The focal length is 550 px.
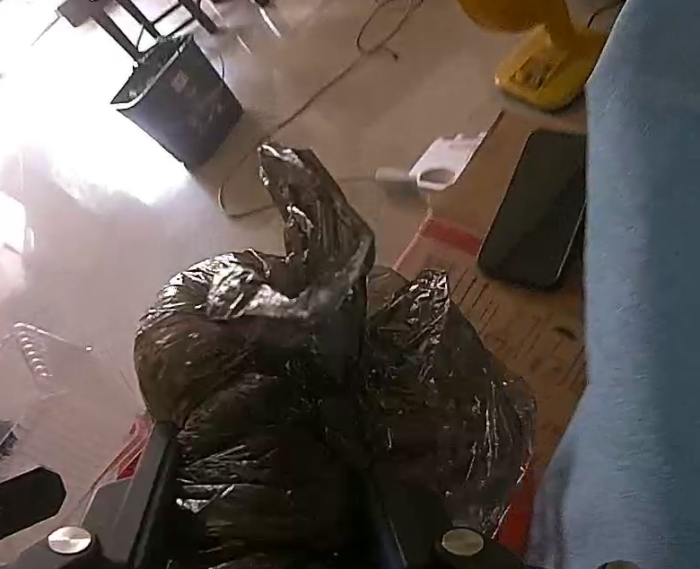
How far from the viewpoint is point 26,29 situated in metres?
3.52

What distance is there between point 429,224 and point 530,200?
8.8 centimetres

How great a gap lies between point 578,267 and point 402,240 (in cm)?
64.7

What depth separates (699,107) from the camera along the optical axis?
0.18 metres

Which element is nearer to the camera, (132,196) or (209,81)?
(209,81)

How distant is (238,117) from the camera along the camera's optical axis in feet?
4.97

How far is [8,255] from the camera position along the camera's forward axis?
2008mm

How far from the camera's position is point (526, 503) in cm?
18.5

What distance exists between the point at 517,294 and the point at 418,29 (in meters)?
1.18

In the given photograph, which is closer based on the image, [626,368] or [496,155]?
[626,368]

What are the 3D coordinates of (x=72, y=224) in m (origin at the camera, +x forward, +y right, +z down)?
(1.777, -0.979, -0.217)

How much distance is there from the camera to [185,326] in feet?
0.36

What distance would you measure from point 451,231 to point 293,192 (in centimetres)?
32.5

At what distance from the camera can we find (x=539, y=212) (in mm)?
384

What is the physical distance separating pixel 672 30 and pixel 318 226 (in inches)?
7.89

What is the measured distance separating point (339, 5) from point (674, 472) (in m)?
1.77

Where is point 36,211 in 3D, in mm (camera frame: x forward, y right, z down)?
(2048, -1313, -318)

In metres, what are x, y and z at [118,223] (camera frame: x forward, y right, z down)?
(1.588, -0.706, -0.190)

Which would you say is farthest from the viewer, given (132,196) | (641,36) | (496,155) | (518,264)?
(132,196)

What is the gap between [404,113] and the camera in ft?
3.88

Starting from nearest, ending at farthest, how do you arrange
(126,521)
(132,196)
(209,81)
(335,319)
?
(126,521) → (335,319) → (209,81) → (132,196)

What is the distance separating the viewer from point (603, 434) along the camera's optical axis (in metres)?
0.15

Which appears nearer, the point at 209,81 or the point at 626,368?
the point at 626,368
